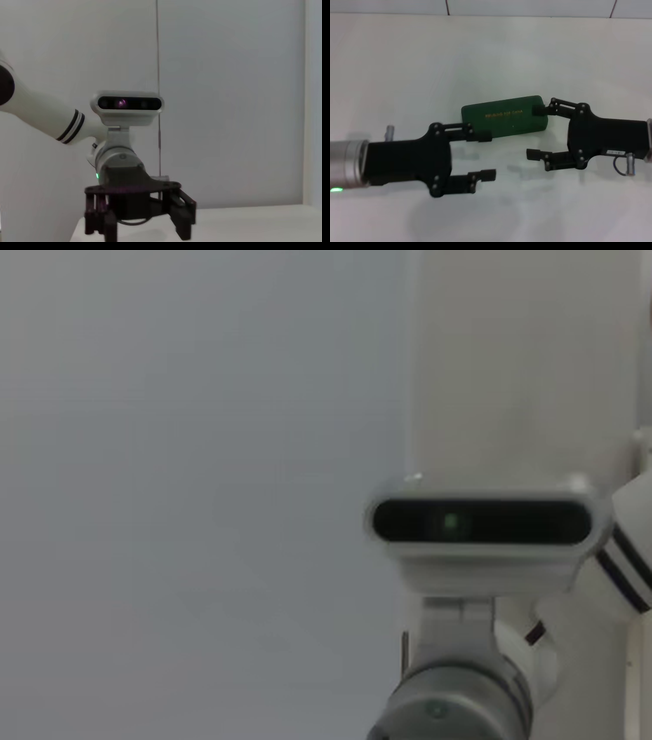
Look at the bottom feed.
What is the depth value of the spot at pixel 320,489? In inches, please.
Roughly 31.2in.

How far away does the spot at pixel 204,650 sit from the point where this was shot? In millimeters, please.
Roughly 805mm.

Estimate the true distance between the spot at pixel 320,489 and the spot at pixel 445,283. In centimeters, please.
Roughly 88.0cm.

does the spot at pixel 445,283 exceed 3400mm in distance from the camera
No.

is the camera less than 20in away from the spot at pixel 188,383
No.

